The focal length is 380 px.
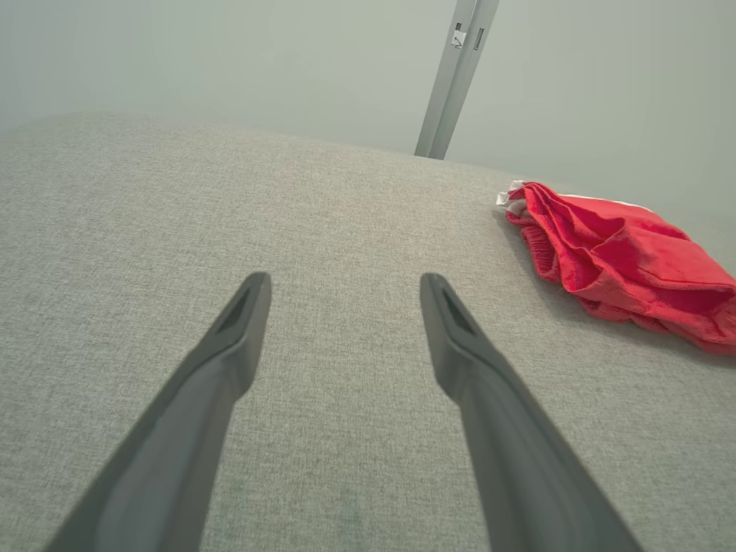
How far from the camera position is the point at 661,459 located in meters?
0.20

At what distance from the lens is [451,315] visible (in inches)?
3.56

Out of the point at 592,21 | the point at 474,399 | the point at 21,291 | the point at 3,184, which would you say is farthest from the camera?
the point at 592,21

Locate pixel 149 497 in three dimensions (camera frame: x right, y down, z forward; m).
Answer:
(-0.032, 0.033, 0.053)

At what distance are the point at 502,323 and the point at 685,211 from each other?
1.455 ft

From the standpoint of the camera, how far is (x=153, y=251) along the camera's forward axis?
0.758ft

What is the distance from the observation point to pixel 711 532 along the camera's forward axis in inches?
7.29

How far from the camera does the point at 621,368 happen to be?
0.24 metres

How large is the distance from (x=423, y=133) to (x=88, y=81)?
668 millimetres

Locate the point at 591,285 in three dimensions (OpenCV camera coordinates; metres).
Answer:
(0.140, 0.006, 0.244)

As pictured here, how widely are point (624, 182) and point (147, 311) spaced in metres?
0.97

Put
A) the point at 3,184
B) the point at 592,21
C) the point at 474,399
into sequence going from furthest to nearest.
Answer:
the point at 592,21, the point at 3,184, the point at 474,399

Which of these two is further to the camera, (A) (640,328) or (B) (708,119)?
(B) (708,119)

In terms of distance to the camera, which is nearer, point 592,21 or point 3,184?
point 3,184

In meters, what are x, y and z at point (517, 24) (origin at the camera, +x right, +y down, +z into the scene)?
(0.264, -0.441, 0.648)

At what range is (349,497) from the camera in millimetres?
161

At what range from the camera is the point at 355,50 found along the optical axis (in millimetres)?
651

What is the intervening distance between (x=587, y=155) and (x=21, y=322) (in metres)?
0.94

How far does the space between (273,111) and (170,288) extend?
604 mm

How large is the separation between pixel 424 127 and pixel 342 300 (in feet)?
2.02

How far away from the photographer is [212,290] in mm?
217

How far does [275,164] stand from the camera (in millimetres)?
355
